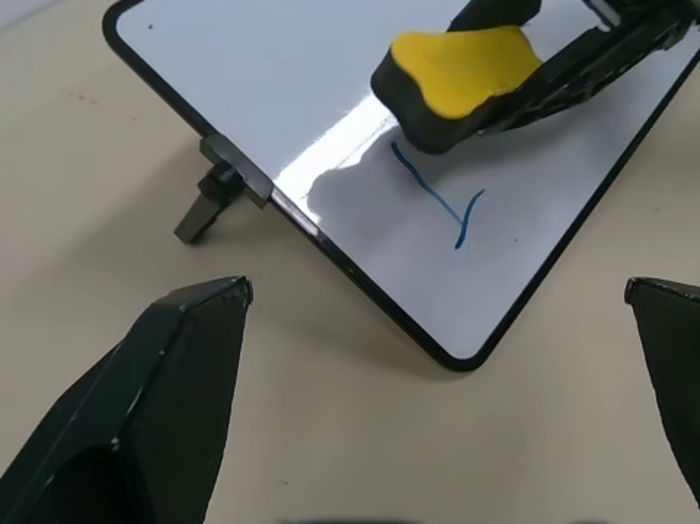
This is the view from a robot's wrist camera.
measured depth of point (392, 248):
8.6 inches
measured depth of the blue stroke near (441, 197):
9.1 inches
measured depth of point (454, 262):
8.9 inches
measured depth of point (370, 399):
8.6 inches
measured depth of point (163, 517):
2.7 inches
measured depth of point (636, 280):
4.0 inches
